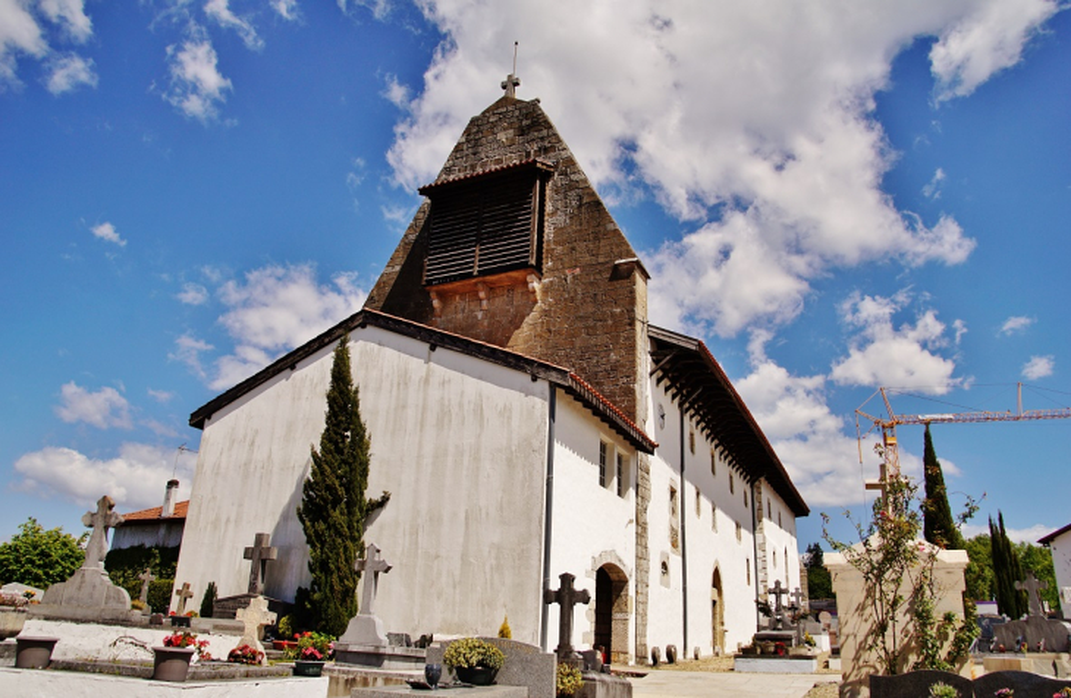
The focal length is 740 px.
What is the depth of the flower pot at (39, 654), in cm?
627.3
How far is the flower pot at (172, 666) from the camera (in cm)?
577.7
